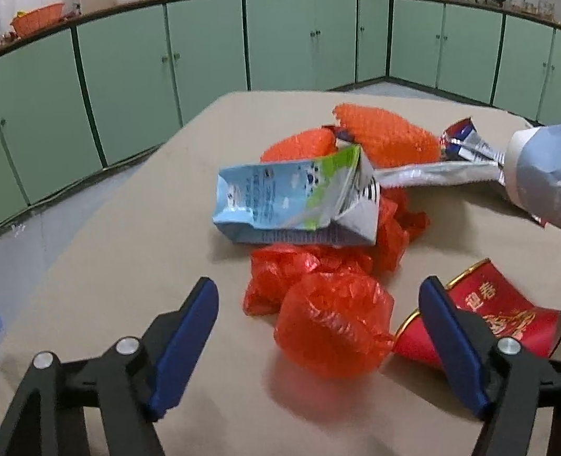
1. Of the two, pixel (x=473, y=152) and the foil wrapper at (x=443, y=172), which is closest to the camera?
Of the foil wrapper at (x=443, y=172) and pixel (x=473, y=152), the one nearer the lens is the foil wrapper at (x=443, y=172).
2. Where along the depth axis is the milk carton at (x=297, y=201), counting from the camera?
The depth at the milk carton at (x=297, y=201) is 20 centimeters.
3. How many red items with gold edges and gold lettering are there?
There is one red item with gold edges and gold lettering.
4. Looking at this photo, what's the depth of the red plastic bag at (x=333, y=324)?
The range from the camera to the red plastic bag at (x=333, y=324) is 13 centimeters.
5. Camera distance of the table at (x=108, y=329)?
The estimated depth of the table at (x=108, y=329) from the camera is 19 centimeters.
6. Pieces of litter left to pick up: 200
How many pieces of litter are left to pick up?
200 pieces
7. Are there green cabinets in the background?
Yes, there are.
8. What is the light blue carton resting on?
The light blue carton is resting on crumpled red plastic.
